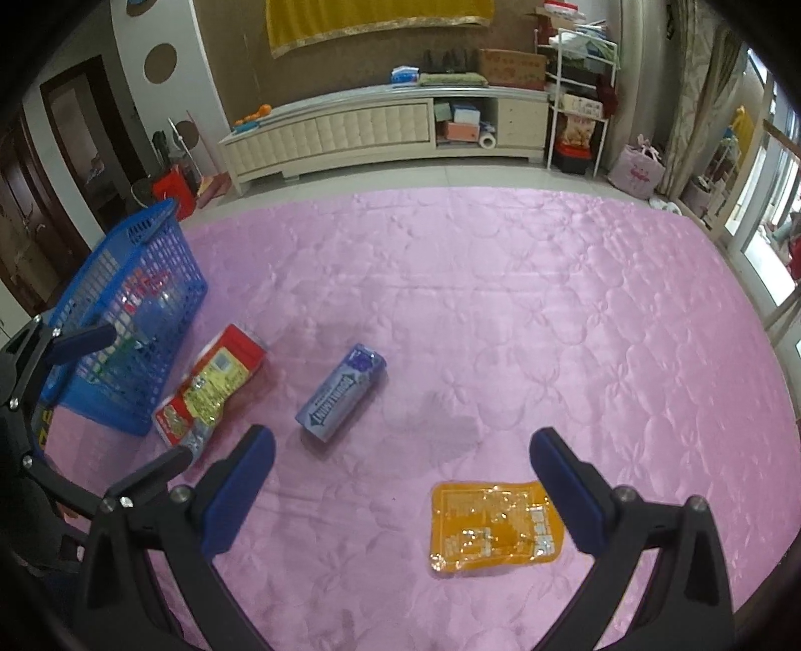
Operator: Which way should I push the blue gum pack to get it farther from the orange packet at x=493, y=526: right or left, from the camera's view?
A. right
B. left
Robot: B.
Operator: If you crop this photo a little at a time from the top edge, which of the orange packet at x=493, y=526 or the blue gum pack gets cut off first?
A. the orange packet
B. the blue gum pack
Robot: B.
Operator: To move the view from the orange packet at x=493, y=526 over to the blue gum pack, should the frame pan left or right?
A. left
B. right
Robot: A.
